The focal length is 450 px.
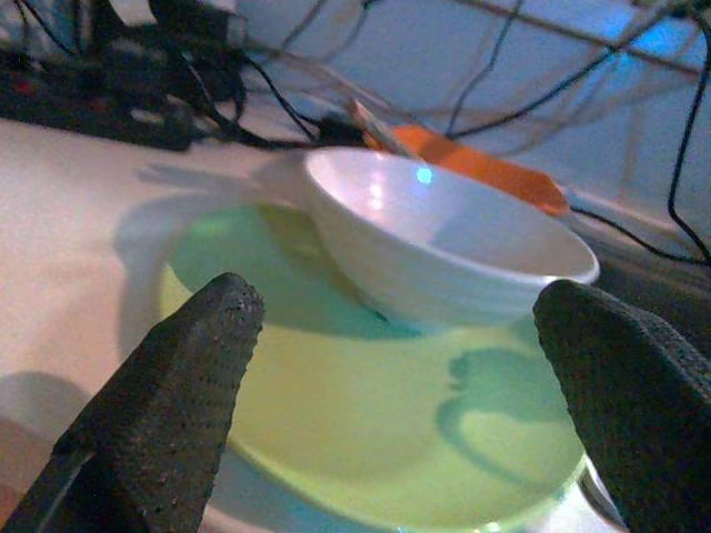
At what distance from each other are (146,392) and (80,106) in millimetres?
396

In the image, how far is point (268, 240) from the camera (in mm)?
275

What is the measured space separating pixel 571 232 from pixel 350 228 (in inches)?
5.78

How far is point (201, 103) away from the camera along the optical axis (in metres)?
0.488

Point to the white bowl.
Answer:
(446, 249)

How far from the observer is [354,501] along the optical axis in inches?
5.94

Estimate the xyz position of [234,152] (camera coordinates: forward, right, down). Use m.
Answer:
(0.448, -0.126, -0.115)

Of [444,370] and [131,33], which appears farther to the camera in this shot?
[131,33]

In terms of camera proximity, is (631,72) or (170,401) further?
(631,72)

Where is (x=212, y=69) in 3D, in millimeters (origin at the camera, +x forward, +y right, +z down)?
(536, -178, -239)

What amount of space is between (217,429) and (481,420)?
0.506ft

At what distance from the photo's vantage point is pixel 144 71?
1.190ft

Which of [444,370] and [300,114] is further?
[300,114]

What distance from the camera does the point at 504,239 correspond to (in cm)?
28.5

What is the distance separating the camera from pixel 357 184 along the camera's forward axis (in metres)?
0.275

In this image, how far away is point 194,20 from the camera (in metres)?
0.517

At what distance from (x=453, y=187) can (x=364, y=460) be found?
0.200 m

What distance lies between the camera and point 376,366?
21.6 centimetres
